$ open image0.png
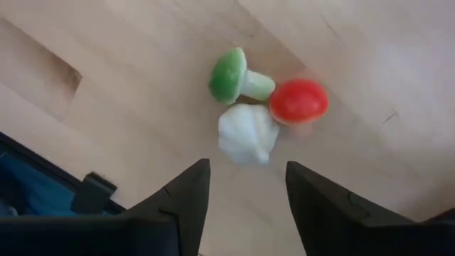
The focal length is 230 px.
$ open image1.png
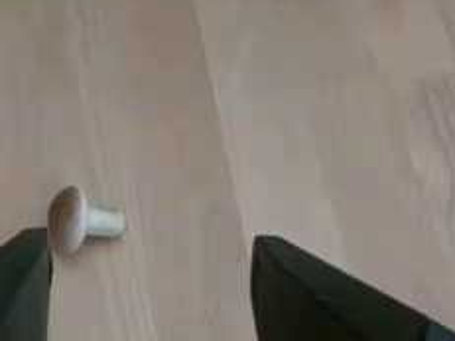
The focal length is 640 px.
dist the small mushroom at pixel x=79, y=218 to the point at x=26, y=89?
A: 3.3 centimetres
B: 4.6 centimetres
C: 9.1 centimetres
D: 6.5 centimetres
C
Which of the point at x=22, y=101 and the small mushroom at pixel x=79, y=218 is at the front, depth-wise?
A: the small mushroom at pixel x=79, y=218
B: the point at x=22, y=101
A
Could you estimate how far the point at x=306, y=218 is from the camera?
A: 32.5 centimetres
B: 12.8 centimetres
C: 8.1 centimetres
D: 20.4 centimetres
A
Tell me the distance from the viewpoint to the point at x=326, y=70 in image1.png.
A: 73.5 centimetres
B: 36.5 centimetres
B
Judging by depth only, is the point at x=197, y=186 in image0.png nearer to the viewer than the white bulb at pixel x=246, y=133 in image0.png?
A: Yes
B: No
A
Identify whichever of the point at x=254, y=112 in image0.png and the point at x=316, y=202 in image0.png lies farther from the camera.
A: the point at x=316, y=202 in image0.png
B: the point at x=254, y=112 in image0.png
B
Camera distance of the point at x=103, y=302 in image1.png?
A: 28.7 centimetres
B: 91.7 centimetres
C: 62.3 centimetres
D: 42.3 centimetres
A
